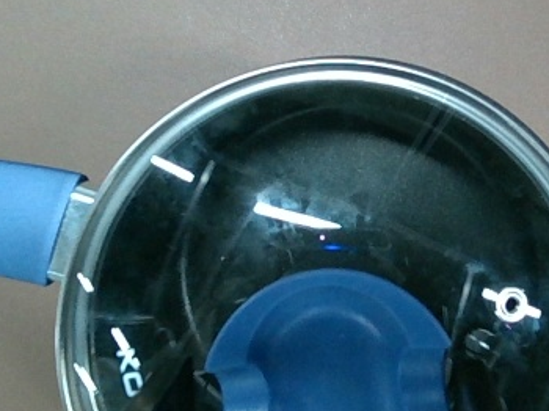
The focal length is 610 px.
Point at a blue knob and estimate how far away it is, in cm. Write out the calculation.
Position in the image: (327, 399)
Endpoints: (223, 404), (445, 389)
Apparent size = sqrt((445 - 223)^2 + (404 - 389)^2) = 223 px
Physical size: about 5.2 cm
Distance = focal length * physical size / apparent size = 610 * 5.2 / 223 = 14.2 cm
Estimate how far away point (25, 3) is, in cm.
27.3
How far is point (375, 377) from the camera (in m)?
0.14
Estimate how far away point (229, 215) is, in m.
0.20
